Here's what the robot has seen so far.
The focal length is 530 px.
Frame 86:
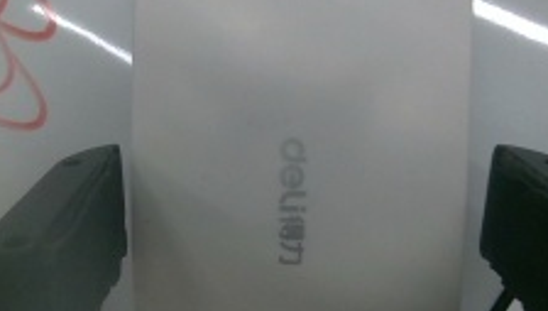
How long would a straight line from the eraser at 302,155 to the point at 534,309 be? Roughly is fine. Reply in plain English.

Measured in 3D, the distance from the eraser at 302,155 to the point at 534,309 is 4 centimeters.

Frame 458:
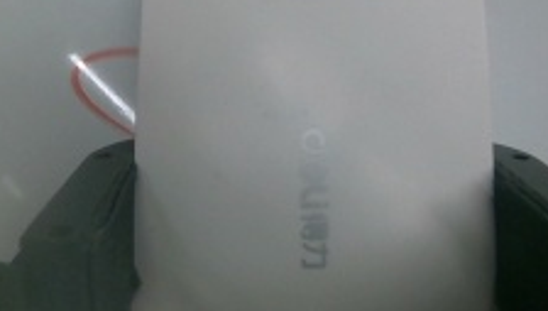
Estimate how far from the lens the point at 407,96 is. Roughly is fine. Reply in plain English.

The z-distance from the camera to the point at 407,96 is 9 centimeters.

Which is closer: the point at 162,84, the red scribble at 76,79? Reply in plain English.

Of the point at 162,84 and the red scribble at 76,79, the lower depth value goes to the point at 162,84.

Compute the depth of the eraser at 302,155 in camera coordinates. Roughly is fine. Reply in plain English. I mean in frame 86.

The camera sees the eraser at 302,155 at a depth of 9 centimeters.

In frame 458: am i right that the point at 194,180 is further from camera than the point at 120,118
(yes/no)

No.

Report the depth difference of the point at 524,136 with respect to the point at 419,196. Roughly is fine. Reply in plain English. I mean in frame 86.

The depth of the point at 524,136 exceeds that of the point at 419,196 by 3 centimeters.

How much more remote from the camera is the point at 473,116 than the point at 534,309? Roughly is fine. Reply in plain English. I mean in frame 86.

Behind the point at 534,309, at a greater camera distance, sits the point at 473,116, by 3 centimeters.

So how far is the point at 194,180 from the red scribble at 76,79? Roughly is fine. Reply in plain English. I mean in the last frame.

Measured in 3D, the distance from the point at 194,180 to the red scribble at 76,79 is 5 centimeters.

